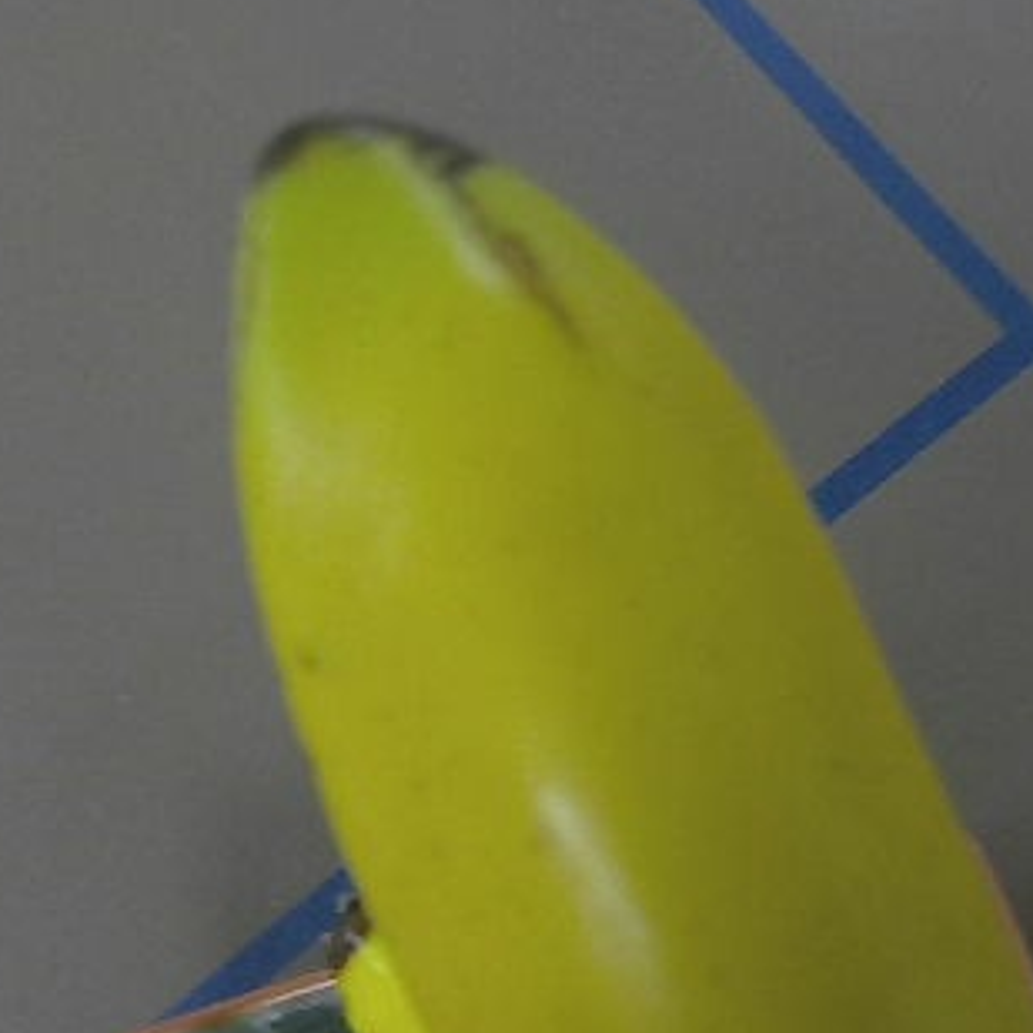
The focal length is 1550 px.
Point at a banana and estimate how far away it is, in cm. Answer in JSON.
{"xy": [653, 840], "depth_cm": 10.5}
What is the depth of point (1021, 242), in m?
0.370
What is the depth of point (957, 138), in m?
0.380
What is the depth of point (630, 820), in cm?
10.5
